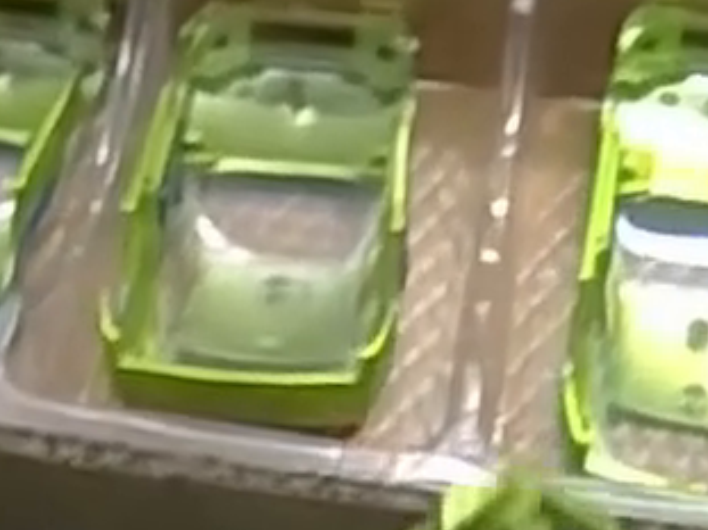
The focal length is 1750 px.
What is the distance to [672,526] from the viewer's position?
0.914ft

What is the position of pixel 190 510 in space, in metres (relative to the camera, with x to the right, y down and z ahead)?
(-0.027, 0.040, 0.289)

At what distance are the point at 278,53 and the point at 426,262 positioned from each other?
65 mm

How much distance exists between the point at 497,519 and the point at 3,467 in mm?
111

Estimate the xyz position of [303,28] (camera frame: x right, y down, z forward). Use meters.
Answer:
(-0.012, -0.055, 0.401)

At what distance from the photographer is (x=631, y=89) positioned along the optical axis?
38.4cm

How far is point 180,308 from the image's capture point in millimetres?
351

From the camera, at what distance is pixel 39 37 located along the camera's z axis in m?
0.410

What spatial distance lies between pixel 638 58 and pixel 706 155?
1.11 inches

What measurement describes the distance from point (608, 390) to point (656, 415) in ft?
0.041

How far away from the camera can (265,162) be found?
0.390 metres

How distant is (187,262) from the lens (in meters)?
0.364

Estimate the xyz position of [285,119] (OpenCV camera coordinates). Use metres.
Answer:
(-0.015, -0.033, 0.394)

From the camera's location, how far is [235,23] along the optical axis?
40.2cm

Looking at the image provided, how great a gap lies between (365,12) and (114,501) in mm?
152

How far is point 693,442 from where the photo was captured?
1.117 feet

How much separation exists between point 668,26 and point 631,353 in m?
0.082

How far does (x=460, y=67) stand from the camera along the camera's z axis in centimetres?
40.8
